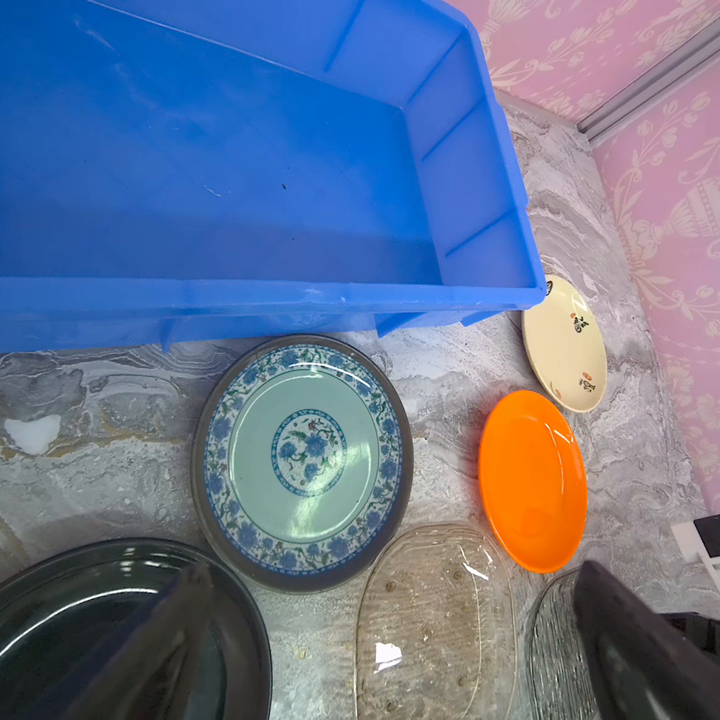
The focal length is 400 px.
If the gripper is at the image centre, which way, left or right, must it move in the image to reach the orange plate located at x=534, y=488? -> Right.
From the middle of the image, which direction, right or left, should a sideways sweep go so that it meets the blue plastic bin located at x=114, y=171 on its way to the border? -> Left.
